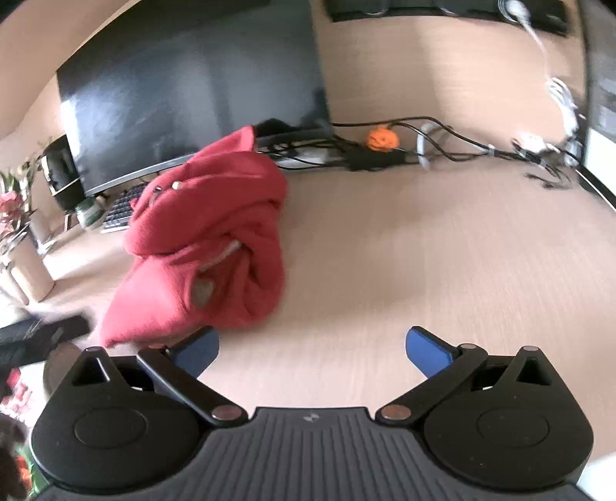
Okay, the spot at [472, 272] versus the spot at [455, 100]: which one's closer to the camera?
The spot at [472, 272], by the look of it.
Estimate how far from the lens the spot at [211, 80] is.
I'd estimate 417 millimeters.
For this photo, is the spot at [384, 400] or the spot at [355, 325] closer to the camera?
The spot at [384, 400] is nearer the lens.
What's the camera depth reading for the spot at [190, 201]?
Somewhere near 290 millimeters.
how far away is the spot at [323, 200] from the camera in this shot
I'd say 456 millimeters.
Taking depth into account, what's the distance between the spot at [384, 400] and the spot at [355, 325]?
About 80 millimeters.
